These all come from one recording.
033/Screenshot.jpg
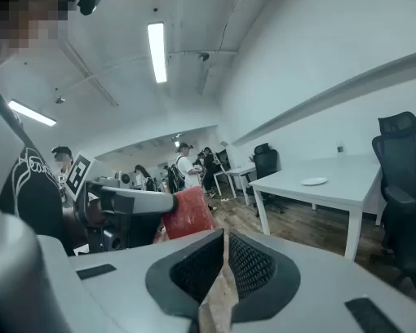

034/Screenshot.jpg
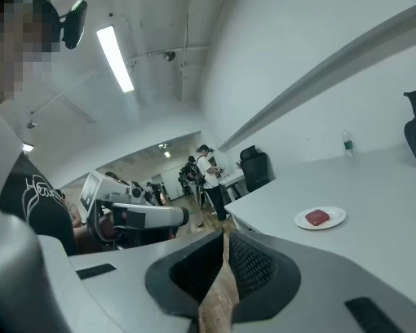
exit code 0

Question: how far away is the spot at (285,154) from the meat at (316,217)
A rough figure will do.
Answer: ~1.2 metres

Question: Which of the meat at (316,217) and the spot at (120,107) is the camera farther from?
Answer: The spot at (120,107)

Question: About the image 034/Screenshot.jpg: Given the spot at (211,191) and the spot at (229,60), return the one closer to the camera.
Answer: The spot at (229,60)

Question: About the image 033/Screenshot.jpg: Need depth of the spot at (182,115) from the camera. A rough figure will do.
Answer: ~3.2 metres

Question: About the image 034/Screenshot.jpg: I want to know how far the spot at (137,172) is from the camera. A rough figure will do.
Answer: ~4.9 metres

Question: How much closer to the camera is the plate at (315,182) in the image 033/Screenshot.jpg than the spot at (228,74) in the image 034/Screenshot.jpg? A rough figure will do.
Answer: 1.0 metres

